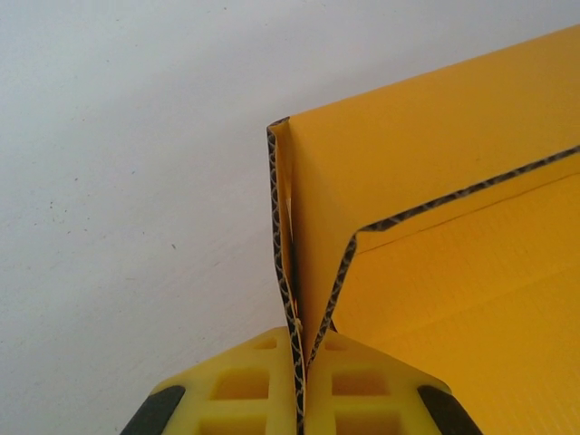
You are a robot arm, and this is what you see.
From where this photo was taken, how far away is the surface at column 558, row 413? Use centimetres. Tell me briefly.
=> 13.6 centimetres from the camera.
Could you check if the surface at column 312, row 71 is closer to the camera than 42 centimetres? Write 1 for yes and 0 for no.
=> 1
Taking depth into account, what's the distance between the surface at column 558, row 413 and the surface at column 182, row 149? Use centimetres. Tell me briefly.
=> About 20.2 centimetres, straight-line.
hey which is further back, the surface at column 355, row 387 or the surface at column 82, row 395
Tell me briefly.
=> the surface at column 82, row 395
Check whether the distance from the camera to the surface at column 410, row 268 exceeds 7 centimetres. Write 1 for yes and 0 for no.
=> 1
The surface at column 182, row 149 — depth? Use centimetres. Tell me briefly.
=> It's 18.8 centimetres away.
Distance of the surface at column 177, row 167 from the lens? Use centimetres. Tell me briefly.
=> Approximately 18.4 centimetres.
